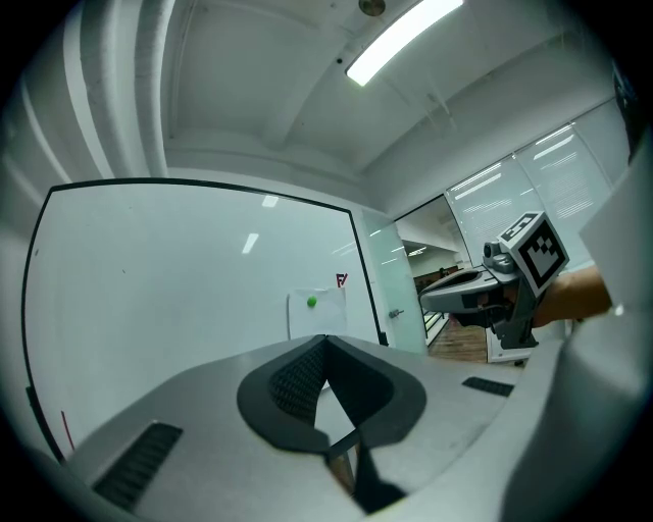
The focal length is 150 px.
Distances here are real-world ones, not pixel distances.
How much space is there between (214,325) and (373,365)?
0.365 metres

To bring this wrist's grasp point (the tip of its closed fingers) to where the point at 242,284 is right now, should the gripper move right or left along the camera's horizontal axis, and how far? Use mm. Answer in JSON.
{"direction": "left", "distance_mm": 217}

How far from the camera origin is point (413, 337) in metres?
1.889

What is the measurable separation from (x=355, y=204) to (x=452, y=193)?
142.2 centimetres

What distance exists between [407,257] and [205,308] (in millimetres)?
2806

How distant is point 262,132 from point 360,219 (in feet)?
5.684

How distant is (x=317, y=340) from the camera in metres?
0.099

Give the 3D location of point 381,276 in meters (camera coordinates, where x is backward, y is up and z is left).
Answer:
(-1.853, -0.193, -0.683)

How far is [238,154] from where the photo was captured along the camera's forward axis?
1349mm

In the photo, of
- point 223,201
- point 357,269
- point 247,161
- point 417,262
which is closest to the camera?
point 223,201

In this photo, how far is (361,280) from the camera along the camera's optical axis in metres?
0.620

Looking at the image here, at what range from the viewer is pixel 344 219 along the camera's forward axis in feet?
2.220

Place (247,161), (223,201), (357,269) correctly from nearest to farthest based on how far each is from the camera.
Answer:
1. (223,201)
2. (357,269)
3. (247,161)

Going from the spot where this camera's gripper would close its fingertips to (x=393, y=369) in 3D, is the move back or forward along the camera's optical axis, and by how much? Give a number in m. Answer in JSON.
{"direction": "back", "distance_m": 0.048}

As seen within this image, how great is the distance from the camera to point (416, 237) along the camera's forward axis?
239.0 centimetres

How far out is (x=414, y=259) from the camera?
247.3 centimetres

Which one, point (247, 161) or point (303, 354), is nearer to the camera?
point (303, 354)

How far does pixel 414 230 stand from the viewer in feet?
7.906

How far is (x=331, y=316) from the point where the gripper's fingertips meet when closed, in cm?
38.9

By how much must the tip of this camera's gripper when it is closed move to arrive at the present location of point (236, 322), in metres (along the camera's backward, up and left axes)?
(-0.209, -0.091, 0.220)

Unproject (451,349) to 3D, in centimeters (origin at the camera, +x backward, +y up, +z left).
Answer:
(-200.6, -151.8, -215.6)

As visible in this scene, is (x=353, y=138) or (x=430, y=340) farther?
(x=430, y=340)

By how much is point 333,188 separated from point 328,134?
0.840 m

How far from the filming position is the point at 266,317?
36.5 centimetres

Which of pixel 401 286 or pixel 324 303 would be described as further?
pixel 401 286

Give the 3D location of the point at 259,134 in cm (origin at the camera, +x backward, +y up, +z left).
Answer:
(-155.0, 163.6, 85.2)

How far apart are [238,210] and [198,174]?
3.865ft
